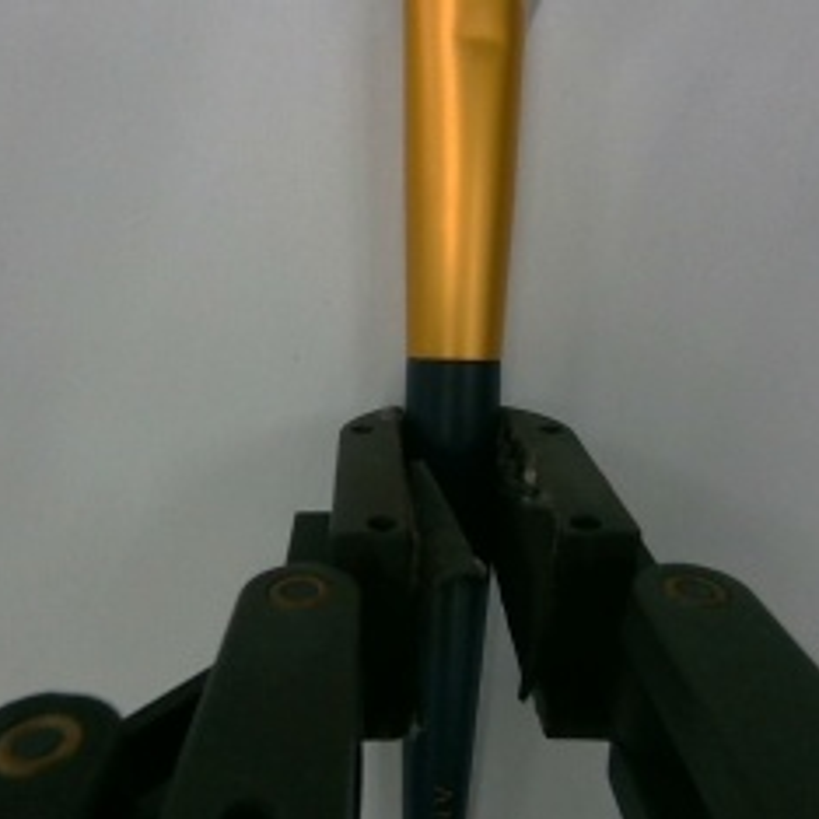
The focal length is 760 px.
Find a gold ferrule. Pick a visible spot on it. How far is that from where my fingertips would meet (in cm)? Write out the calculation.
Where the fingertips would meet: at (453, 470), depth ≈ 11.4 cm
Gold ferrule: at (453, 218), depth ≈ 8.6 cm
Forward = object depth − fingertip depth = 8.6 − 11.4 = -2.8 cm
Right of the fingertips ≈ -0.2 cm
Down from the fingertips ≈ -3.0 cm
Straight-line distance = √(forward² + right² + down²) = √((-2.8)² + (-0.2)² + (-3.0)²) = 4.1 cm
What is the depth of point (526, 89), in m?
0.110
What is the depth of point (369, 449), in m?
0.087
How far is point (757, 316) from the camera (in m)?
0.113
